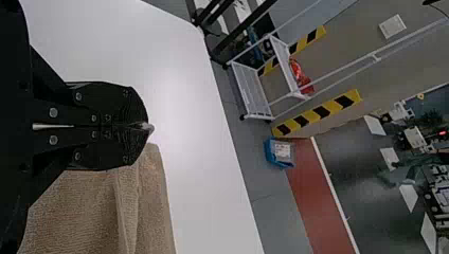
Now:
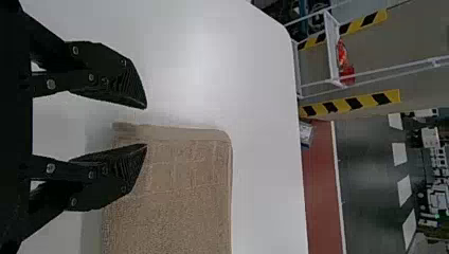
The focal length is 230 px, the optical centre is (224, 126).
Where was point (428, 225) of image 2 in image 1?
[446, 227]
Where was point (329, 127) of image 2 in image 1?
[311, 143]
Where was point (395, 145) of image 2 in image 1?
[383, 151]
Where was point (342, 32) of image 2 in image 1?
[292, 51]
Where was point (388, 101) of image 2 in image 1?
[351, 102]
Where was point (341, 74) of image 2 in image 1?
[300, 86]
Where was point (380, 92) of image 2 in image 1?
[341, 95]
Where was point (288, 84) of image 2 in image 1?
[202, 70]
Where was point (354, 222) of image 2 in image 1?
[366, 238]
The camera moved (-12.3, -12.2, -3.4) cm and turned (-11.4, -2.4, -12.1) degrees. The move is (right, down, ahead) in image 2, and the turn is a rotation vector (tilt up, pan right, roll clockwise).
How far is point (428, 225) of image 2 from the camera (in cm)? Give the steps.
Same point in image 1: (446, 227)
Lens distortion: small
With the camera's turn undone = (446, 227) rotated by (11.4, 2.4, 12.1) degrees = (425, 221)
Shift in y = 221 - 225 = -4 px, too small to triangulate
Depth ≈ 651.9 cm
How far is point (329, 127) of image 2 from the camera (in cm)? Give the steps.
Same point in image 1: (311, 143)
Lens distortion: small
With the camera's turn undone = (311, 143) rotated by (11.4, 2.4, 12.1) degrees = (321, 117)
Shift in y = 117 - 127 = -10 px
Pixels from centre = 117 - 126 = -9 px
Depth = (focal length × move down - pixels from centre × move ahead) / shift = (230 × (-12.2) - (-9) × (-3.4)) / (-10) = (-2806 - 30.6) / (-10) = -2836.6 / (-10) = 283.7 cm
